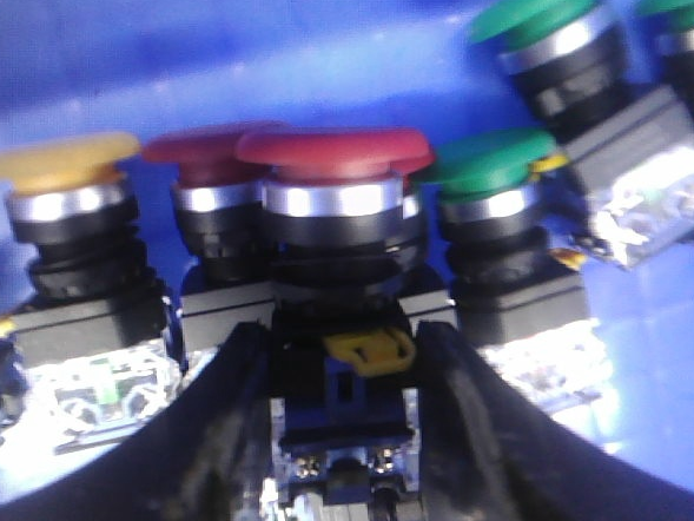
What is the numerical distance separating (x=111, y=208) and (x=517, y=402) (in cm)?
10.1

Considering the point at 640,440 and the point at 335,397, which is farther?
the point at 640,440

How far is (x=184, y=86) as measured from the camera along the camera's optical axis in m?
0.162

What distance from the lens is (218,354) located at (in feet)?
0.343

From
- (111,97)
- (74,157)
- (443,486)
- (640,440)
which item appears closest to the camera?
(443,486)

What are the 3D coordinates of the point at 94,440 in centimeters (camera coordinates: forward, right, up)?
(14.8, -6.3, -4.5)

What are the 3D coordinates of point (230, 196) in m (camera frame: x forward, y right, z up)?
(0.138, -0.028, 0.015)

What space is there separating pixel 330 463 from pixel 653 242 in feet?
0.357

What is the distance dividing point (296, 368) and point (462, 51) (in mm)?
110

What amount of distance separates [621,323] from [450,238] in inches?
3.23

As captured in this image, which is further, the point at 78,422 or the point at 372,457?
the point at 78,422

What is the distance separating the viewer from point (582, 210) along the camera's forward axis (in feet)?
0.525

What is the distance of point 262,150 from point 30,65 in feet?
0.302

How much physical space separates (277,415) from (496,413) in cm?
4.7

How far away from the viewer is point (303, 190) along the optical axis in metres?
0.109

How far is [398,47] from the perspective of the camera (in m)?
0.167

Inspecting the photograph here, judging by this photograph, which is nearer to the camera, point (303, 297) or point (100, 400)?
point (303, 297)

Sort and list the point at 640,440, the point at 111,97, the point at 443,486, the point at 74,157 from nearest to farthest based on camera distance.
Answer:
the point at 443,486 → the point at 74,157 → the point at 111,97 → the point at 640,440

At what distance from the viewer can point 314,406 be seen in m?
0.112

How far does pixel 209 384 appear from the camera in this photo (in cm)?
9.2

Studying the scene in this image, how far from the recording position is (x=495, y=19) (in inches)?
5.81

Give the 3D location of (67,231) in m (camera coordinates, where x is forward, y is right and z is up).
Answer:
(0.133, -0.064, 0.007)

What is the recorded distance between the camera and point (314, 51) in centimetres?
16.4
